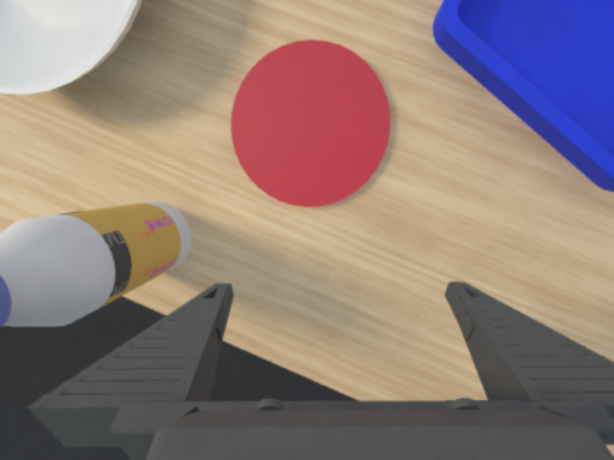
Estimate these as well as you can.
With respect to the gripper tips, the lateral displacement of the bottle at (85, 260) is 11cm left.
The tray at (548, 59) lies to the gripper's right.
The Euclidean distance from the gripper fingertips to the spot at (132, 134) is 20cm.
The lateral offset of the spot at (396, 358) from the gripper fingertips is 5cm right.
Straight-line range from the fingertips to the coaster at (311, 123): 14cm.
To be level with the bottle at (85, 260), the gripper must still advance 4cm.
